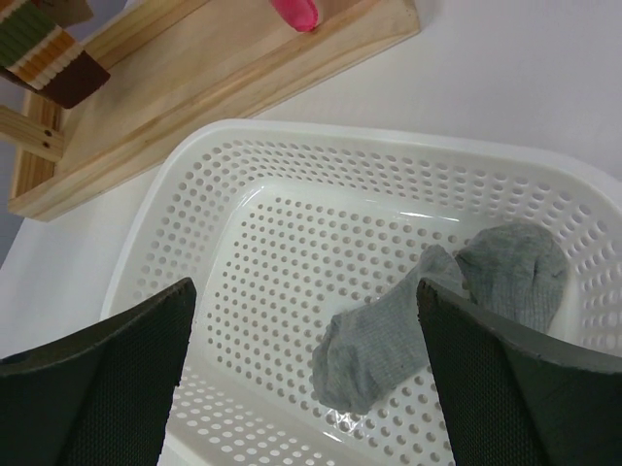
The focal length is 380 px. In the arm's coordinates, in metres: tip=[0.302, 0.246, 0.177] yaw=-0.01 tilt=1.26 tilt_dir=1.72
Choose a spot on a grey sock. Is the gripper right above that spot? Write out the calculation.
Grey sock: pixel (370, 349)
Going straight down, the gripper lands at: (392, 323)
Error right in the image: about -0.019 m
Error up in the image: about -0.017 m
Image right, in the arm's axes = (cos(yaw), sin(yaw)) = (cos(-0.01), sin(-0.01)) = (1.000, -0.010)
Image up, in the arm's axes = (-sin(yaw), cos(yaw)) = (0.010, 1.000)
Move = error right * image right + error up * image up = -0.019 * (1.000, -0.010) + (-0.017) * (0.010, 1.000) = (-0.019, -0.017) m
Goal = tip + move = (0.302, 0.246) + (-0.019, -0.017) = (0.283, 0.229) m
Length of the move = sqrt((-0.019)^2 + (-0.017)^2) = 0.025 m
Lined up (within 0.02 m)? 0.025 >= 0.02, so no
